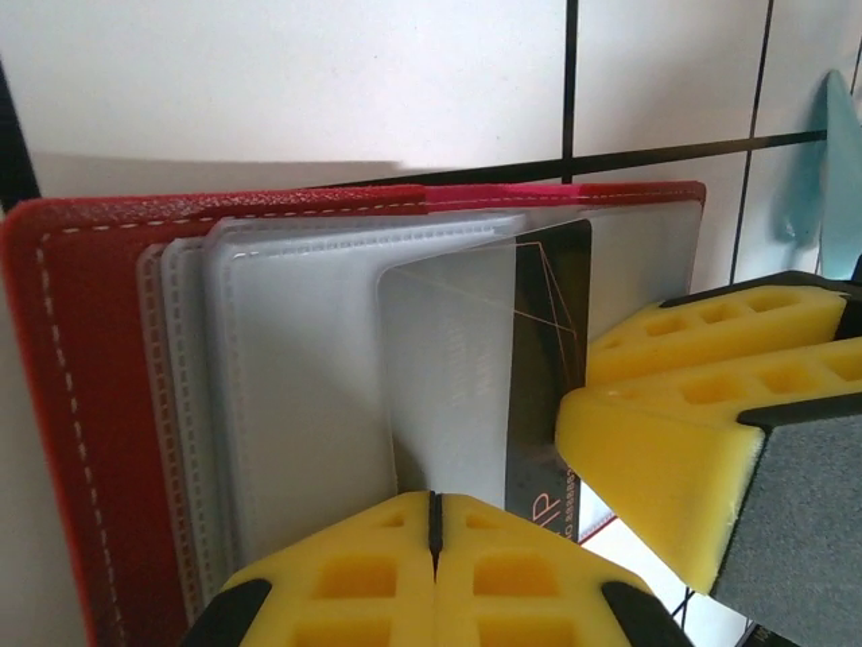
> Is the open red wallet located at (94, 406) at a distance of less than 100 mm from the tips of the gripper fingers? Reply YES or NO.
YES
